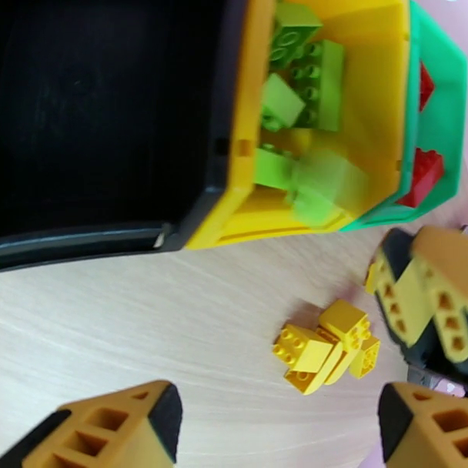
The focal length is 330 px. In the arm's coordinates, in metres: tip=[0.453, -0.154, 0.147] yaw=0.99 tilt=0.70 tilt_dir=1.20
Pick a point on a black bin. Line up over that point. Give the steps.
Black bin: at (100, 106)
Spot straight below the gripper: (141, 260)
Offset right in the image ~ -0.018 m
Offset up in the image ~ 0.095 m
Image right, in the arm's axes = (cos(yaw), sin(yaw)) = (cos(0.99), sin(0.99)) = (0.549, 0.836)
Image up, in the arm's axes = (-sin(yaw), cos(yaw)) = (-0.836, 0.549)
Move = offset right * image right + offset up * image up = -0.018 * (0.549, 0.836) + 0.095 * (-0.836, 0.549) = (-0.089, 0.037) m
Goal = tip + move = (0.453, -0.154) + (-0.089, 0.037) = (0.364, -0.117) m
Length of the move = sqrt((-0.089)**2 + 0.037**2) = 0.096 m
Lined up before moving (within 0.02 m)? 0.096 >= 0.02, so no
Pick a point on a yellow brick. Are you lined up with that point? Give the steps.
Yellow brick: at (301, 348)
Spot straight below the gripper: (141, 260)
Offset right in the image ~ 0.110 m
Offset up in the image ~ -0.100 m
Image right, in the arm's axes = (cos(yaw), sin(yaw)) = (cos(0.99), sin(0.99)) = (0.549, 0.836)
Image up, in the arm's axes = (-sin(yaw), cos(yaw)) = (-0.836, 0.549)
Move = offset right * image right + offset up * image up = 0.110 * (0.549, 0.836) + (-0.100) * (-0.836, 0.549) = (0.144, 0.037) m
Goal = tip + move = (0.453, -0.154) + (0.144, 0.037) = (0.597, -0.117) m
Length of the move = sqrt(0.144**2 + 0.037**2) = 0.149 m
Lined up (within 0.02 m)? 0.149 >= 0.02, so no
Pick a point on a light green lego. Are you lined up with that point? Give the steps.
Light green lego: at (318, 70)
Spot straight below the gripper: (141, 260)
Offset right in the image ~ 0.111 m
Offset up in the image ~ 0.116 m
Image right, in the arm's axes = (cos(yaw), sin(yaw)) = (cos(0.99), sin(0.99)) = (0.549, 0.836)
Image up, in the arm's axes = (-sin(yaw), cos(yaw)) = (-0.836, 0.549)
Move = offset right * image right + offset up * image up = 0.111 * (0.549, 0.836) + 0.116 * (-0.836, 0.549) = (-0.036, 0.156) m
Goal = tip + move = (0.453, -0.154) + (-0.036, 0.156) = (0.417, 0.002) m
Length of the move = sqrt((-0.036)**2 + 0.156**2) = 0.160 m
Lined up (within 0.02 m)? 0.160 >= 0.02, so no
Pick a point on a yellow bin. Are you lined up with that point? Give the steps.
Yellow bin: at (372, 28)
Spot straight below the gripper: (141, 260)
Offset right in the image ~ 0.141 m
Offset up in the image ~ 0.153 m
Image right, in the arm's axes = (cos(yaw), sin(yaw)) = (cos(0.99), sin(0.99)) = (0.549, 0.836)
Image up, in the arm's axes = (-sin(yaw), cos(yaw)) = (-0.836, 0.549)
Move = offset right * image right + offset up * image up = 0.141 * (0.549, 0.836) + 0.153 * (-0.836, 0.549) = (-0.050, 0.202) m
Goal = tip + move = (0.453, -0.154) + (-0.050, 0.202) = (0.403, 0.048) m
Length of the move = sqrt((-0.050)**2 + 0.202**2) = 0.208 m
Lined up (within 0.02 m)? 0.208 >= 0.02, so no
